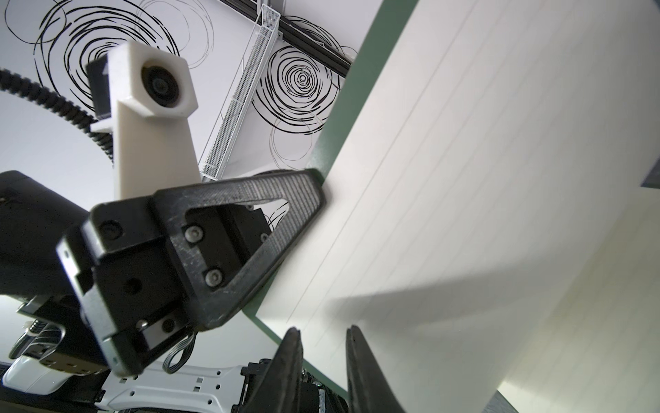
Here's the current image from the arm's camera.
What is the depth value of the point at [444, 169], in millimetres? Roughly 81mm from the viewpoint.
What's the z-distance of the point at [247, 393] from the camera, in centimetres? Around 36.0cm.
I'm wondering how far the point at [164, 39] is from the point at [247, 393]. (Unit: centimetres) About 80.2cm apart.
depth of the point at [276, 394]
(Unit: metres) The camera is 0.061m from the point at [276, 394].
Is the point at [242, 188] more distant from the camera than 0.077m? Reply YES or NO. YES.
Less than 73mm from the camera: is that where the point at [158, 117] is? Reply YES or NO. NO.
